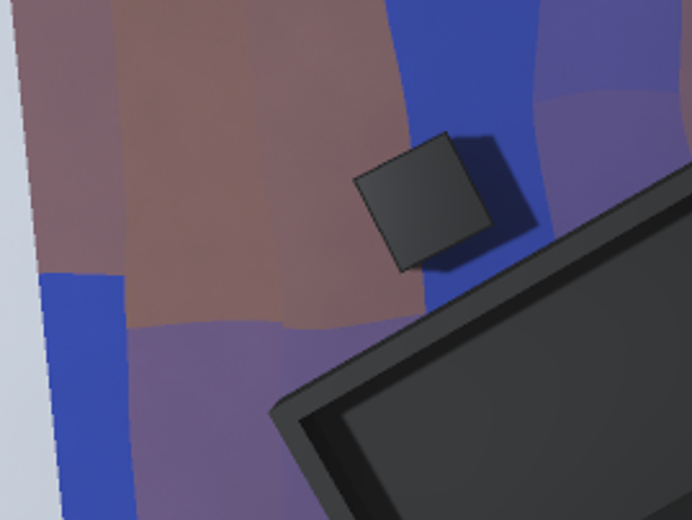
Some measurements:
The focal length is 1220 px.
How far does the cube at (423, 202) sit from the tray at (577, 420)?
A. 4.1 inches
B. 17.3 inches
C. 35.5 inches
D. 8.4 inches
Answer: A.
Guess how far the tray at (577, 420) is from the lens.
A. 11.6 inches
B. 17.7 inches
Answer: B.
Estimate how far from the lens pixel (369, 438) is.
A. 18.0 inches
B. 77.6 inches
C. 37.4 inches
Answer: A.
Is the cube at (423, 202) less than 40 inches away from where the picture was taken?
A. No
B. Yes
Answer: B.
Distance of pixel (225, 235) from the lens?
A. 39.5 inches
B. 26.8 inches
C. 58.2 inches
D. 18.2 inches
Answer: D.
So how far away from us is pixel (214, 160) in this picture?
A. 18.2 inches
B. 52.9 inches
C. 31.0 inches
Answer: A.
